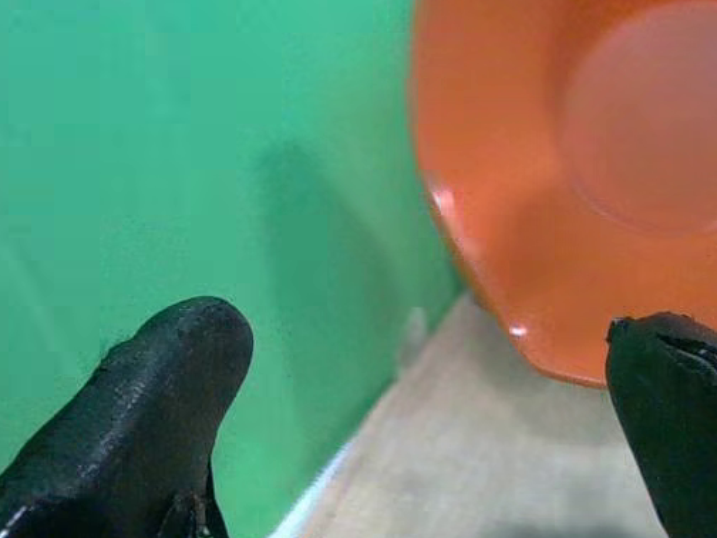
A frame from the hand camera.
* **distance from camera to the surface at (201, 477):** 0.083 m
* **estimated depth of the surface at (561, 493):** 0.314 m
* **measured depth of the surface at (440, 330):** 0.453 m
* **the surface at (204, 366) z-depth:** 0.084 m
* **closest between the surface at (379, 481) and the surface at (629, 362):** The surface at (629, 362)
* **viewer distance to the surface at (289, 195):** 0.310 m
